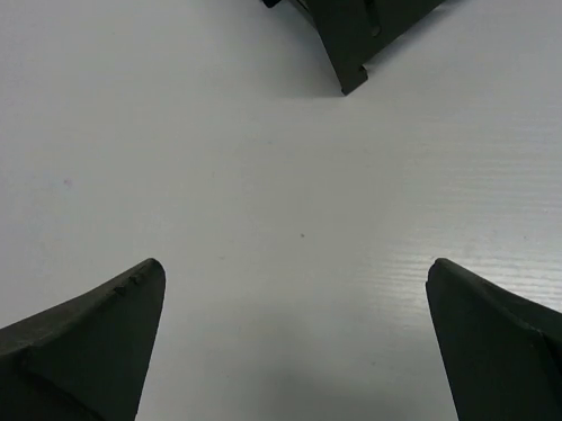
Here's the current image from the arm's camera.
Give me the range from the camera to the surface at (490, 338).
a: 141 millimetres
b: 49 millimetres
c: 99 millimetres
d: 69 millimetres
c
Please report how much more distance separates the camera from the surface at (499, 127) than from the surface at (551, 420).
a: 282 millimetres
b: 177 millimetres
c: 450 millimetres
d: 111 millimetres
b
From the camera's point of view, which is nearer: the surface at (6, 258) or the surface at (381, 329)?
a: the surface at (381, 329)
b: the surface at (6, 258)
a
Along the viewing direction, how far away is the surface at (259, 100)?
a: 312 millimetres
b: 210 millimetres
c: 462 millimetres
a
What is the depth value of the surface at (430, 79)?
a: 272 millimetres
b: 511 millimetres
a
